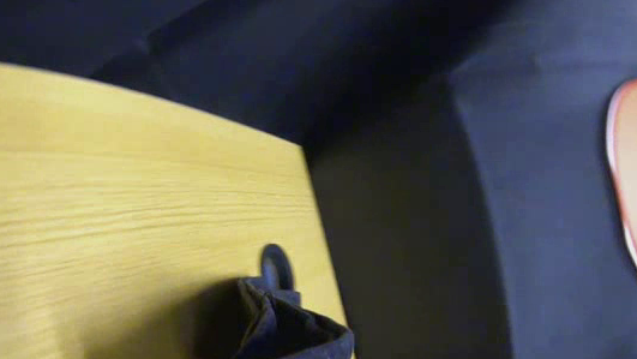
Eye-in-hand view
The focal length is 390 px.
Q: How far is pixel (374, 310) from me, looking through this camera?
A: Approx. 38.6 centimetres
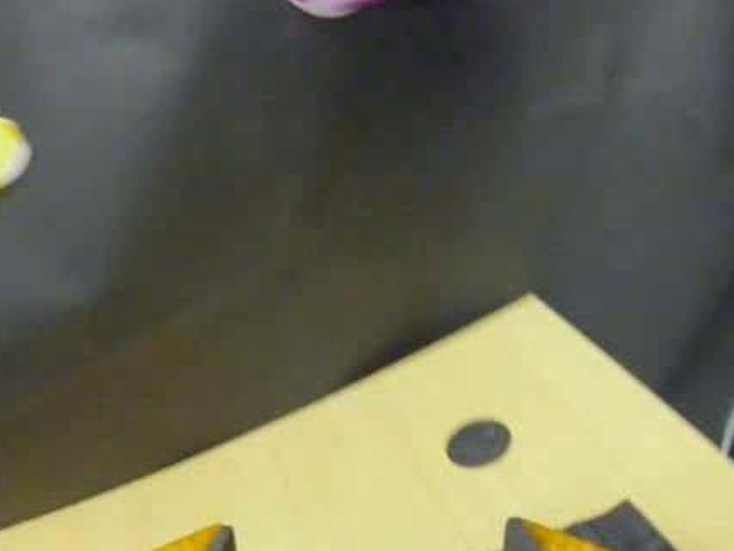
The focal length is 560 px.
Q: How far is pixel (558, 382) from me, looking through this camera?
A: Approx. 45.3 centimetres
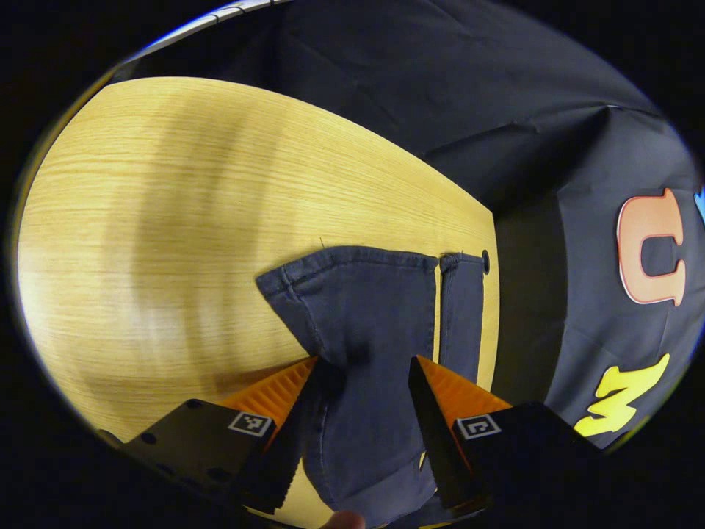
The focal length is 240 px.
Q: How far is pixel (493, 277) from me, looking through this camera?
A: Approx. 50.3 centimetres
